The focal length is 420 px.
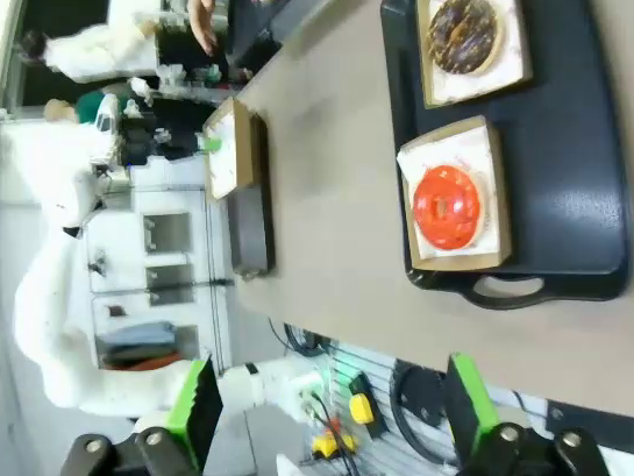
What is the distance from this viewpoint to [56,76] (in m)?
3.496

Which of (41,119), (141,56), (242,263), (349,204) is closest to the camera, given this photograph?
(349,204)

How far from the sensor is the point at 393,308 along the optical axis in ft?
1.878

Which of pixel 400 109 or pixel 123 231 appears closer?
pixel 400 109

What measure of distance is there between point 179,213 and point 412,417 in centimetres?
366.0

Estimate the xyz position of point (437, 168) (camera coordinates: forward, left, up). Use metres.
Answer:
(0.421, -0.125, 0.073)

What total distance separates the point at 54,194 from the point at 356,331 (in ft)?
1.913

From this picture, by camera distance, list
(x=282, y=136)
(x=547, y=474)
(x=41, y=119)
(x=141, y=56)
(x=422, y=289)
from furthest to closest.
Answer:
(x=41, y=119), (x=141, y=56), (x=282, y=136), (x=422, y=289), (x=547, y=474)

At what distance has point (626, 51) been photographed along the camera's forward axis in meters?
0.261

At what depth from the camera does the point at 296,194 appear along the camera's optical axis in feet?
2.690

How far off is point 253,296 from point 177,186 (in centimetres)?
324.6

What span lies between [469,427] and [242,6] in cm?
77.6

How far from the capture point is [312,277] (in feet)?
2.571

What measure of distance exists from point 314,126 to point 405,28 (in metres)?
0.275

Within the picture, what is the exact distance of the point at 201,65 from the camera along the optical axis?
2409mm

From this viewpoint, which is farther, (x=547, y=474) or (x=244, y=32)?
(x=244, y=32)

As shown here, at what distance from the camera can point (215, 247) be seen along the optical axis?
415.1 cm

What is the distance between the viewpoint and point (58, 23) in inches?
128.99

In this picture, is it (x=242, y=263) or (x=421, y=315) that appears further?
(x=242, y=263)

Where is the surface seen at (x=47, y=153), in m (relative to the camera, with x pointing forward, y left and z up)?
(3.456, 2.609, 0.834)

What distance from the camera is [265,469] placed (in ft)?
12.680

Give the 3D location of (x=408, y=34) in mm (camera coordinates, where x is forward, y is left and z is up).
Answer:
(497, -118, 265)

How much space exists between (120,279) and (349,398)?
3.419 meters
